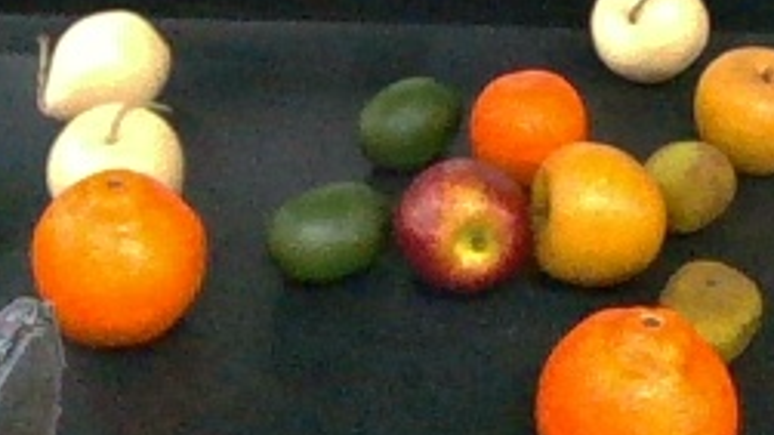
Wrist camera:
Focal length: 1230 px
<question>how wide would u say the red apple at [461, 214] is
[centimetres] Reply in plain English.</question>
<answer>The physical width of the red apple at [461, 214] comes out to 7.8 cm.</answer>
<question>Tell me: the big orange at [639, 396] or the red apple at [461, 214], which is nearer the camera? Reply in plain English.</question>
<answer>Of the big orange at [639, 396] and the red apple at [461, 214], the shallower in depth is the big orange.</answer>
